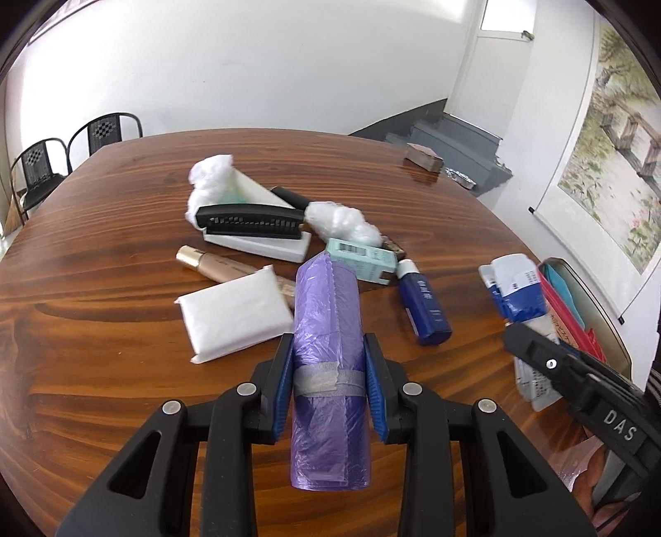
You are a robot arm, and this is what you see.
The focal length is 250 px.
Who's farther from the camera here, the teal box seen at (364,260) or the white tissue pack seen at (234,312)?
teal box
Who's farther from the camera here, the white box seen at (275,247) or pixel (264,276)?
white box seen at (275,247)
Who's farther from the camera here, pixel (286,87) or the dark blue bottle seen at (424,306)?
pixel (286,87)
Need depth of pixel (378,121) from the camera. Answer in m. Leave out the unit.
1.698
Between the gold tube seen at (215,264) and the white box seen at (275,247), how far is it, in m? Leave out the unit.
0.058
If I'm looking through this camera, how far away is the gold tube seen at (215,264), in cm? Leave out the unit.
20.2
